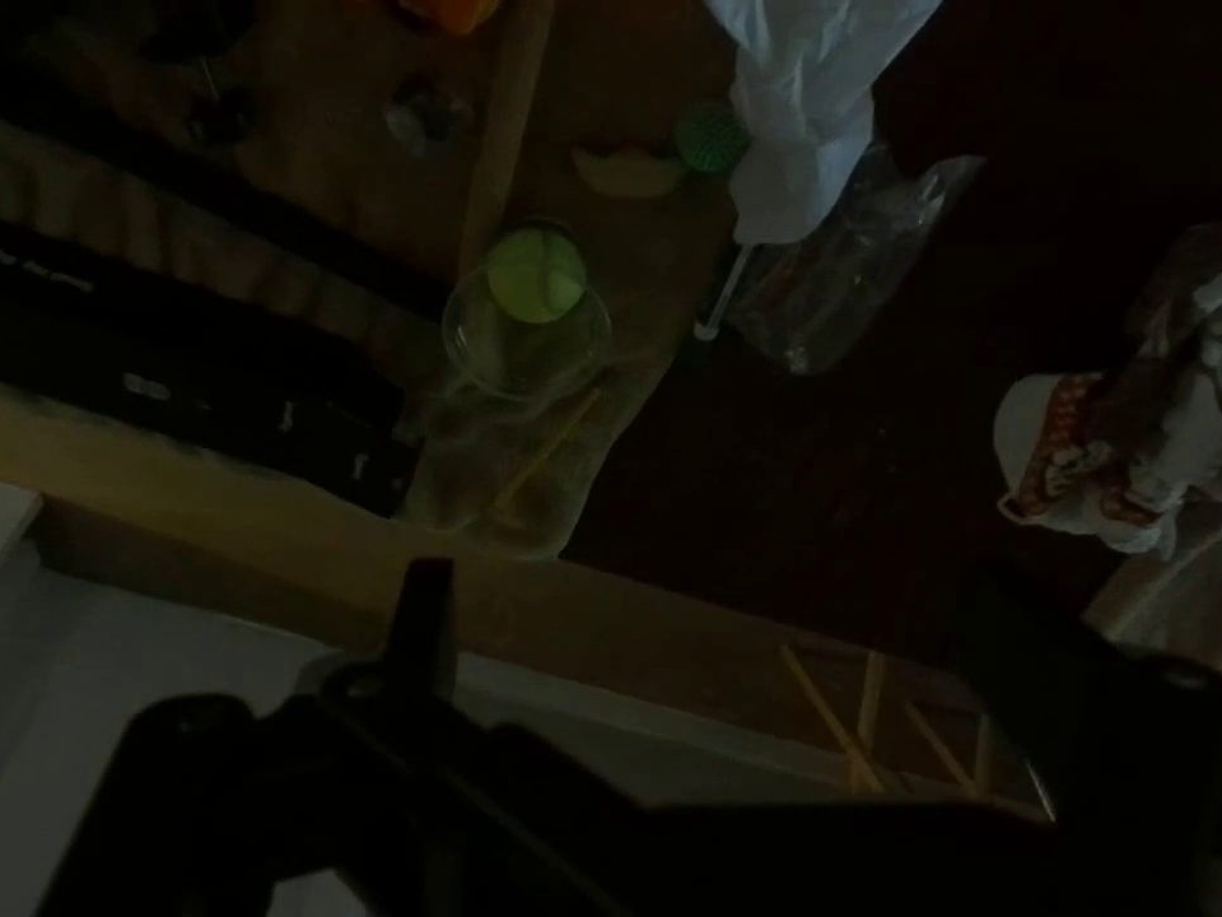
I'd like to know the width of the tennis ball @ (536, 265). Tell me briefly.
Roughly 2.3 inches.

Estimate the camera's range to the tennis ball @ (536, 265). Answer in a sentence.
The tennis ball @ (536, 265) sits about 21.7 inches away.

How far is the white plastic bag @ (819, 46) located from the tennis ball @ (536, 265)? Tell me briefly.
About 7.4 inches.

